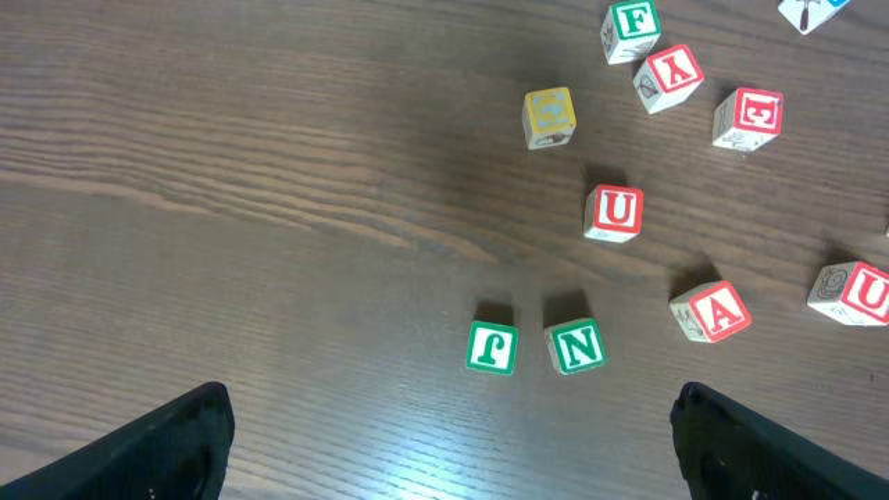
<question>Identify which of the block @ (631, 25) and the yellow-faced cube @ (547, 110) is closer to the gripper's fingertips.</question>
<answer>the yellow-faced cube</answer>
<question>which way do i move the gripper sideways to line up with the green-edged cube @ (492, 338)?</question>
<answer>right</answer>
